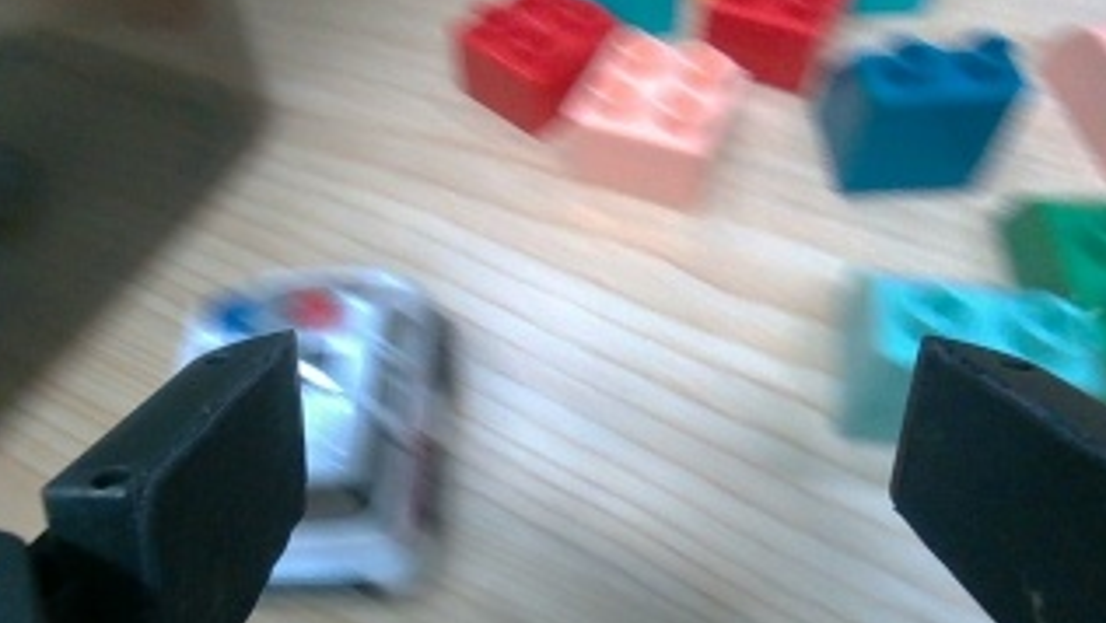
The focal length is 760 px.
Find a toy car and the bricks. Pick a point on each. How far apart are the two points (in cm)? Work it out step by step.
Toy car: pixel (341, 425), depth ≈ 11.0 cm
Bricks: pixel (904, 110), depth ≈ 15.6 cm
Difference across the image ≈ 12.1 cm
Depth difference = 15.6 - 11.0 = 4.6 cm
Straight-line distance = √(difference across the image² + depth difference²) = √(12.1² + 4.6²) = 12.9 cm
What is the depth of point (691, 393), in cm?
15.1
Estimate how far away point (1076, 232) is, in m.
0.145
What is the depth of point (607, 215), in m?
0.179
